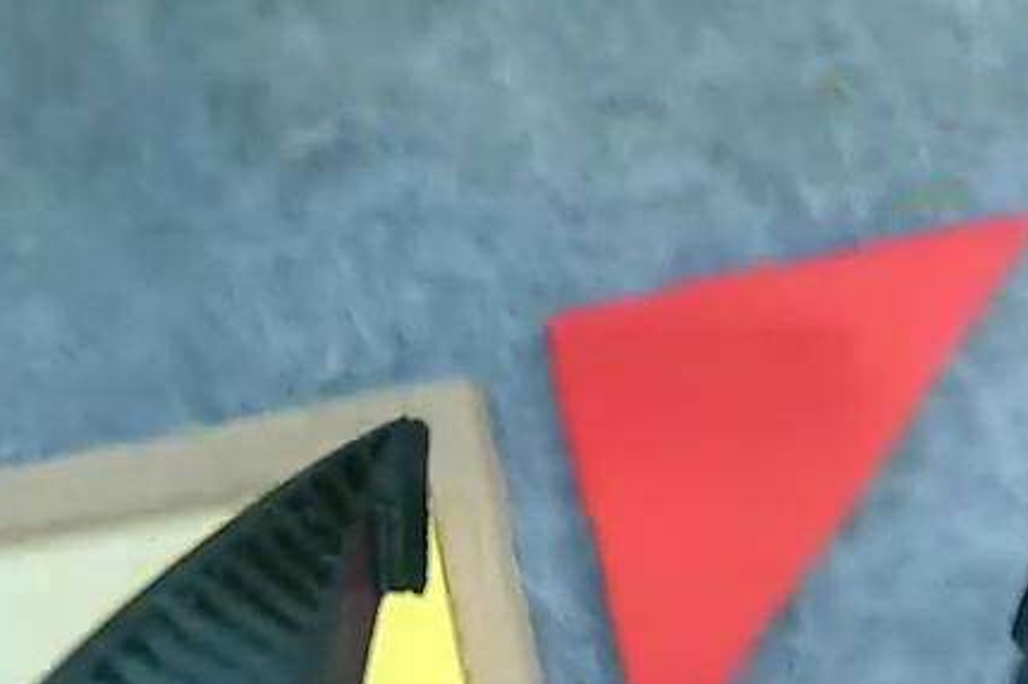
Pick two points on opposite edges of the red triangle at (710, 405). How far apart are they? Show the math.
True size ≈ 5.0 cm
Endpoints: (570, 310), (853, 503)
Size in pixels = sqrt((853 - 570)^2 + (503 - 310)^2) = 343 px
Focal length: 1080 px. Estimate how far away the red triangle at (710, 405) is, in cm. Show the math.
Distance = focal length * true size / size in pixels = 1080 * 5.0 / 343 = 15.7 cm
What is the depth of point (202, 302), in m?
0.185
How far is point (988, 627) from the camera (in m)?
0.155
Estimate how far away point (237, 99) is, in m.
0.183
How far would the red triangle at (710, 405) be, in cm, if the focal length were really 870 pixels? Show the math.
Distance = focal length * true size / size in pixels = 870 * 5.0 / 343 = 12.7 cm
